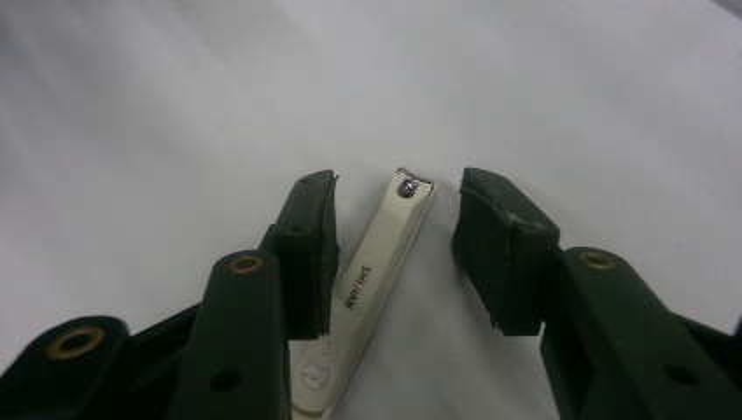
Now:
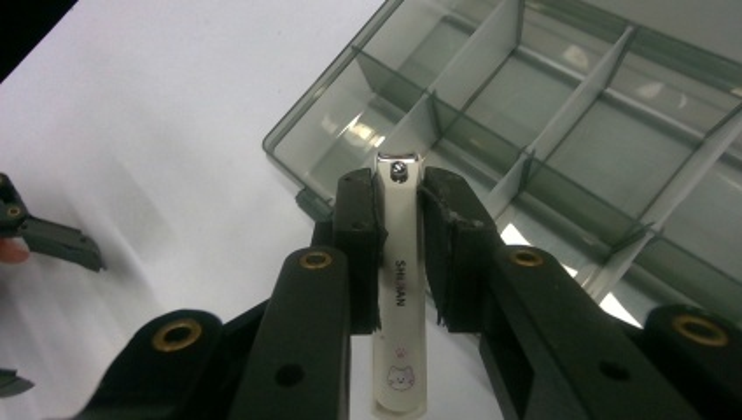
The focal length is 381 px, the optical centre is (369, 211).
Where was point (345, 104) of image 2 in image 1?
out of view
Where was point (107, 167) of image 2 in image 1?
out of view
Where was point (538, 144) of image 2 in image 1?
out of view
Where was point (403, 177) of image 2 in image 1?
moved
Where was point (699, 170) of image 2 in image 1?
out of view
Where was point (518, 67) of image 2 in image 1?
out of view
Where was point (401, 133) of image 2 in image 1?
out of view
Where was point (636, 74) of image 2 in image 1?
out of view
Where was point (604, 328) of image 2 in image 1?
on the gripper
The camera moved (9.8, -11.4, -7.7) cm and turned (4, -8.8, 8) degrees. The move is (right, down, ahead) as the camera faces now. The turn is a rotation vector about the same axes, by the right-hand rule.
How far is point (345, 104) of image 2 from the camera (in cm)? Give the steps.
Match in image 1: out of view, so can't triangulate
Depth: about 20.1 cm
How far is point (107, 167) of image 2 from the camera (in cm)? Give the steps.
Match in image 1: out of view, so can't triangulate
Depth: about 26.4 cm
